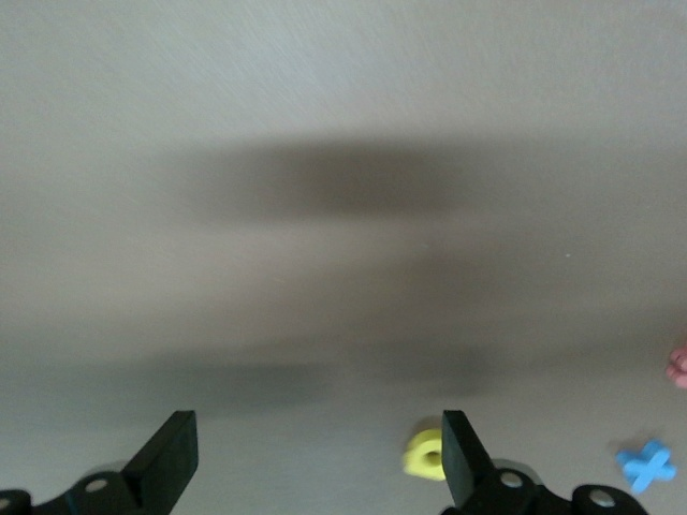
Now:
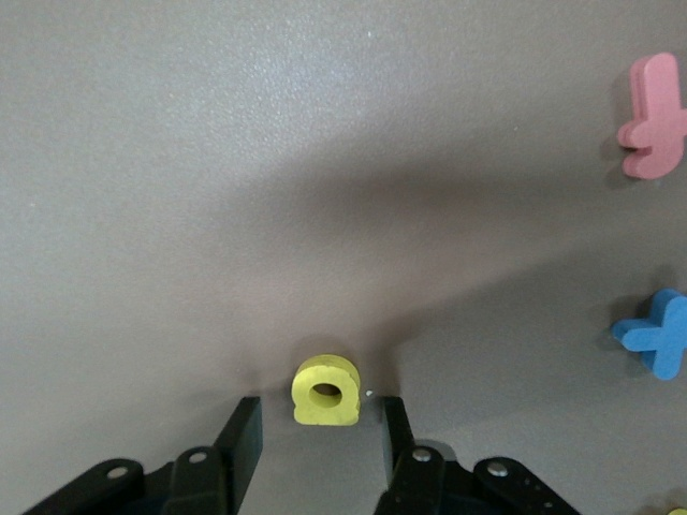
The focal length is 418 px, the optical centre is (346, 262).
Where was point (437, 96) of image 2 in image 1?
[585, 300]
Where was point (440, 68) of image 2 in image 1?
[595, 285]
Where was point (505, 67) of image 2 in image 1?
[630, 297]
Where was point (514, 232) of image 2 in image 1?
[589, 388]
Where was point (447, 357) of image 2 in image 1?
[513, 449]
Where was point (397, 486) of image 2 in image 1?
on the gripper
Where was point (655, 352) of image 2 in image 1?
[637, 476]
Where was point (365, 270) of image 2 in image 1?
[490, 386]
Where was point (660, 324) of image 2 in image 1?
[647, 462]
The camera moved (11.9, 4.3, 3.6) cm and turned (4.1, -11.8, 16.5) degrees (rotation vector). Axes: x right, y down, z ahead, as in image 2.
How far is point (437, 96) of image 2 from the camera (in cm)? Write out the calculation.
Same point in image 1: (585, 300)
Lens distortion: small
Without the rotation = (585, 300) rotated by (-4.1, 11.8, -16.5) degrees = (723, 244)
Disparity in x = 723 − 437 = 286 px
Pixels from centre = 723 − 346 = 377 px
Depth = (focal length × move right − pixels from centre × move ahead) / disparity = (418 × 11.9 − 377 × 3.6) / 286 = (4974.2 − 1357.2) / 286 = 3617 / 286 = 12.6 cm
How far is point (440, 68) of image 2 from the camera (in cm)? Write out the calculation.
Same point in image 1: (595, 285)
Lens distortion: small
Without the rotation = (595, 285) rotated by (-4.1, 11.8, -16.5) degrees = (729, 224)
Disparity in x = 729 − 440 = 289 px
Pixels from centre = 729 − 346 = 383 px
Depth = (focal length × move right − pixels from centre × move ahead) / disparity = (418 × 11.9 − 383 × 3.6) / 289 = (4974.2 − 1378.8) / 289 = 3595.4 / 289 = 12.4 cm
